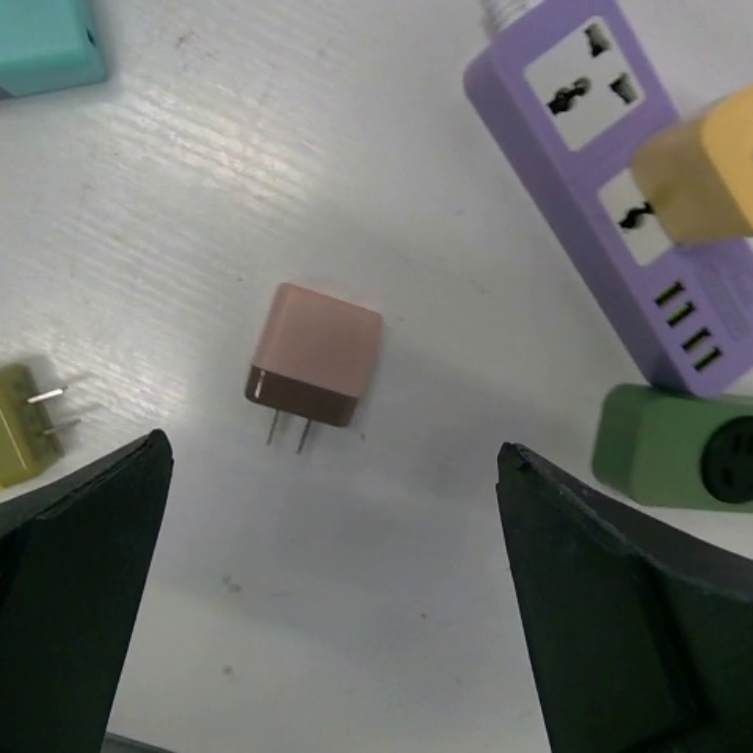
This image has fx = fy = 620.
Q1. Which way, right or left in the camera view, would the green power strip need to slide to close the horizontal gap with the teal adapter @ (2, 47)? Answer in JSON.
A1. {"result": "left"}

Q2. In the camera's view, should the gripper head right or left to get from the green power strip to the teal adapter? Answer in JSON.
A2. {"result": "left"}

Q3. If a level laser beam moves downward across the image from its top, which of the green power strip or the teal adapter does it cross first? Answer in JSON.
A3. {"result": "the teal adapter"}

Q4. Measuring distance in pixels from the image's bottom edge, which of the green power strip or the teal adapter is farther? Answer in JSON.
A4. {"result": "the teal adapter"}

